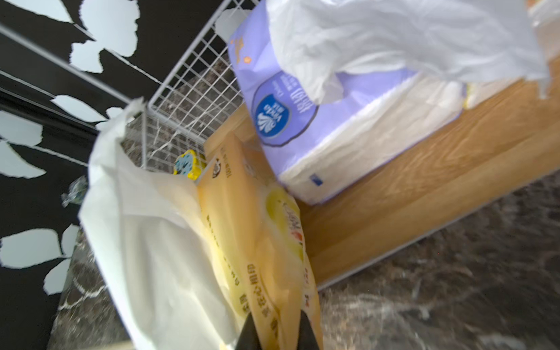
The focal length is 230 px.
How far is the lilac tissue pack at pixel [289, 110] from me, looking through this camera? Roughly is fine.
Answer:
0.12 meters
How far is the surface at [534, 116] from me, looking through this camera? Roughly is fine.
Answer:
0.12 meters
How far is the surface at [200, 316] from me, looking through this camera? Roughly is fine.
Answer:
0.09 meters
